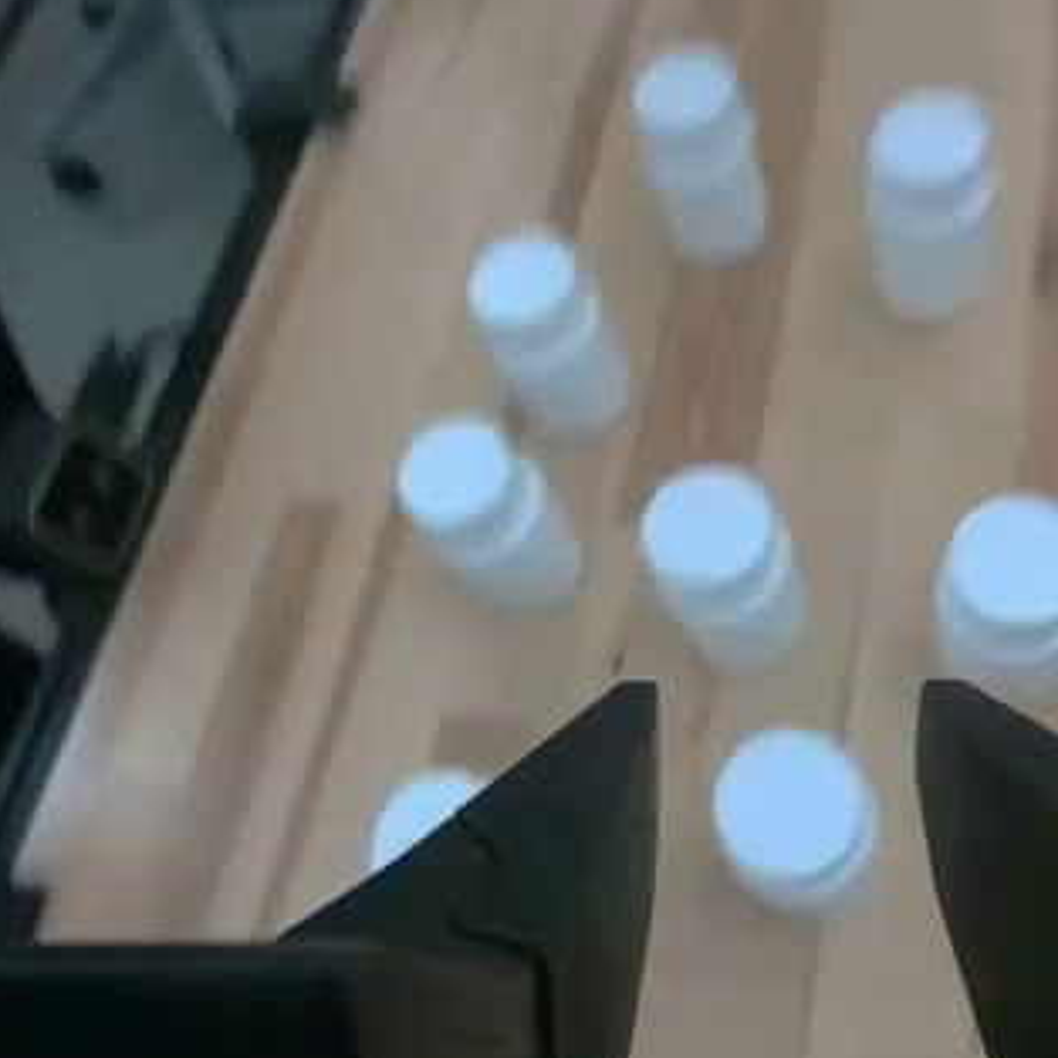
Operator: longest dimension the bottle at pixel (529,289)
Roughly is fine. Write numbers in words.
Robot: eight centimetres
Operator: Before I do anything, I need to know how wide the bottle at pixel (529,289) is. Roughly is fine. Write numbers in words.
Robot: four centimetres
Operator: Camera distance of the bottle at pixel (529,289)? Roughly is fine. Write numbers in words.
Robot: thirty-five centimetres
